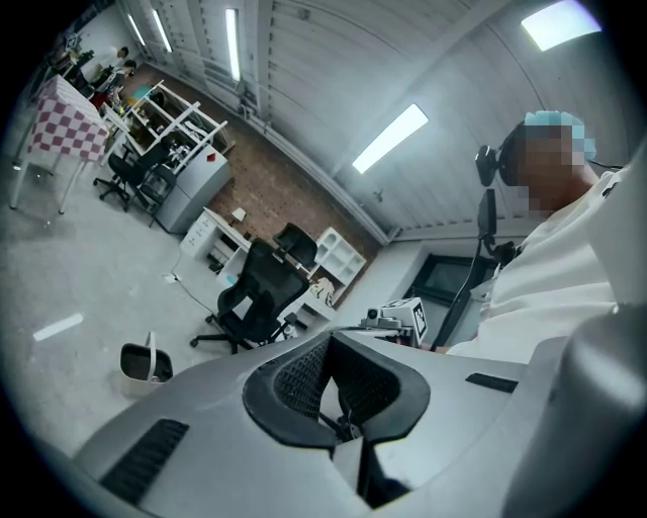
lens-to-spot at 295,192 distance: 289 centimeters
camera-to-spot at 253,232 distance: 272 centimeters
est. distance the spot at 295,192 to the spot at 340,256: 155 centimeters
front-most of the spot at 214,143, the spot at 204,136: the spot at 204,136
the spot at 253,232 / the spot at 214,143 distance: 217 centimeters
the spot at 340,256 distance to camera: 291 centimeters
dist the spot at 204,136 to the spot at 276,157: 149 centimeters
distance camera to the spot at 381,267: 298 centimeters
